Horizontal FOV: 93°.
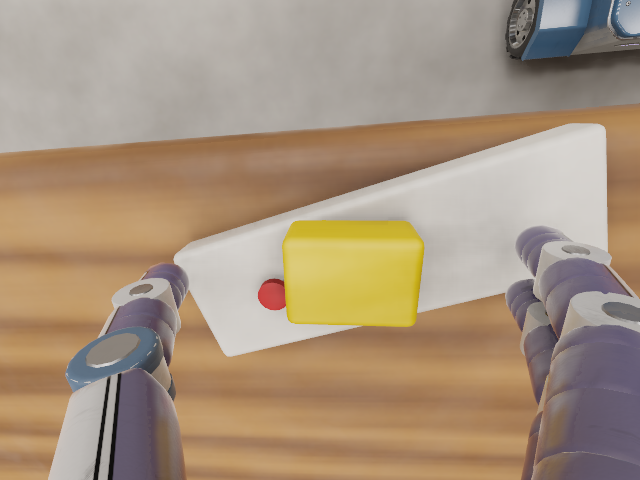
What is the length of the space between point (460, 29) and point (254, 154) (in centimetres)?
95.4

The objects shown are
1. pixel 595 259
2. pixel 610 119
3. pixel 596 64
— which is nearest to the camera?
pixel 595 259

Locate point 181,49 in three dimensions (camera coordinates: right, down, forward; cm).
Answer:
(-40.5, -55.7, 89.3)

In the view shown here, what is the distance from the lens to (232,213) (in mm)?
165

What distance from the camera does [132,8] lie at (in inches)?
34.00

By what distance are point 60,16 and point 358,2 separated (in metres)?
0.85

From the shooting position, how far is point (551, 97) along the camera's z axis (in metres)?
0.88

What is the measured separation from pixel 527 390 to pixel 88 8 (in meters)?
1.29

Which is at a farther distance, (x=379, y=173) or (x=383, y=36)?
(x=383, y=36)

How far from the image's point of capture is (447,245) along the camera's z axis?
0.14 metres

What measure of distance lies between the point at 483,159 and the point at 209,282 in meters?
0.14

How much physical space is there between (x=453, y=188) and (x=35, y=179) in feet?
0.71

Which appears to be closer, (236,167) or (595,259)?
(595,259)

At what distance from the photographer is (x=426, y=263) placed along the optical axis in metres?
0.14

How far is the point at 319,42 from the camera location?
0.86 metres

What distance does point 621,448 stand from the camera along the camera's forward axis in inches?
1.49

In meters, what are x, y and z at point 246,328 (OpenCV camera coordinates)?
(-0.040, 0.048, 0.166)

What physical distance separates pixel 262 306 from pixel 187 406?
125 millimetres

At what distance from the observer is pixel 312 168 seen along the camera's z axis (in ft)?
0.51

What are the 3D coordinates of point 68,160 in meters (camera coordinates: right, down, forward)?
(-0.138, -0.044, 0.167)

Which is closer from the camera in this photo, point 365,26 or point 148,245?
point 148,245

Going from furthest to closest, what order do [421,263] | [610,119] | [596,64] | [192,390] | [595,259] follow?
[596,64] → [192,390] → [610,119] → [421,263] → [595,259]

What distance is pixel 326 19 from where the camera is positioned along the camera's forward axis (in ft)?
2.77
